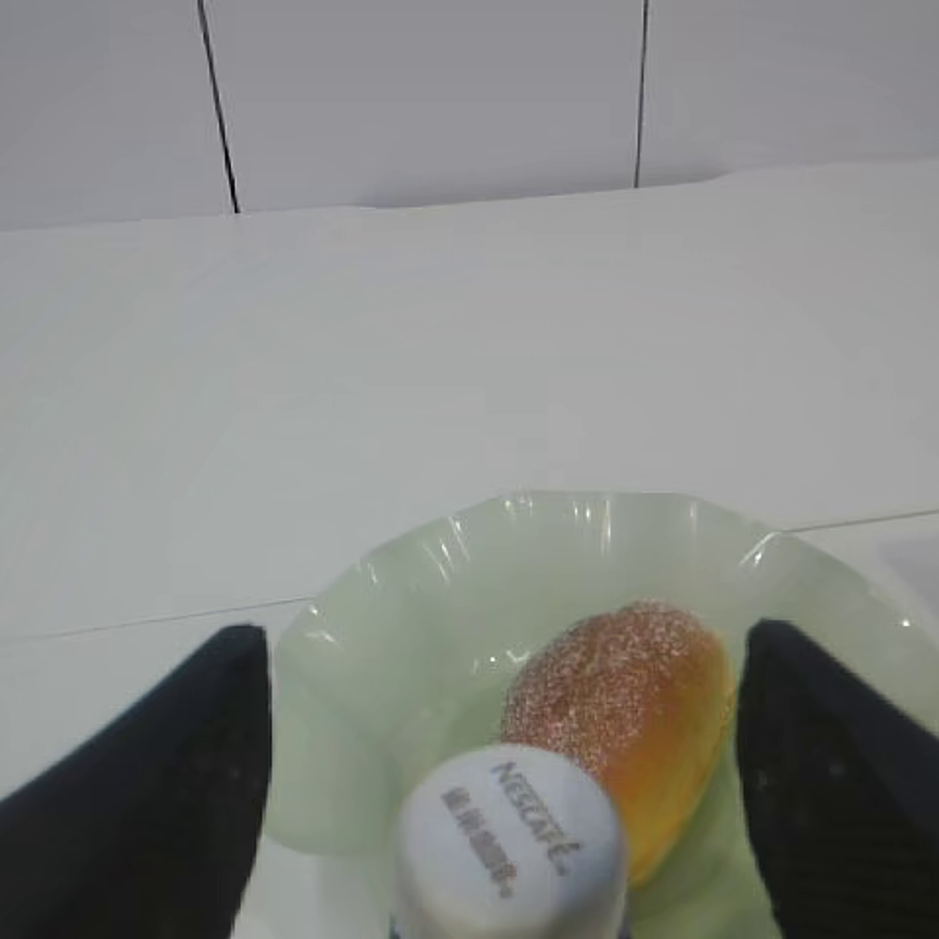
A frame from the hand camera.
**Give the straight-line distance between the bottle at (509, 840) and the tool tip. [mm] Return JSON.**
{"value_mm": 24}

